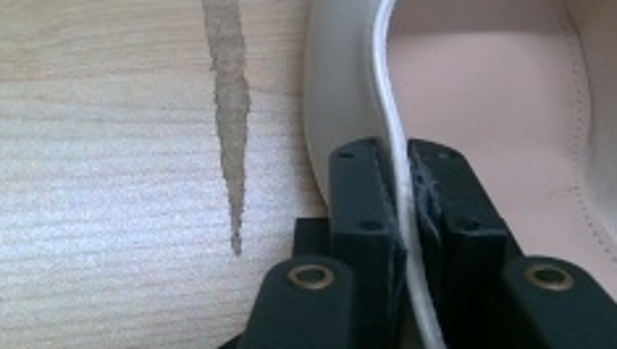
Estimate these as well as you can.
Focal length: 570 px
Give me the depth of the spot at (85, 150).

0.131 m or so.

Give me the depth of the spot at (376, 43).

0.100 m or so.

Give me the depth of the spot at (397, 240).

0.085 m or so.

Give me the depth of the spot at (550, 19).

0.156 m or so.

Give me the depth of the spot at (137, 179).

0.131 m or so.

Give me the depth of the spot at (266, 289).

0.072 m or so.

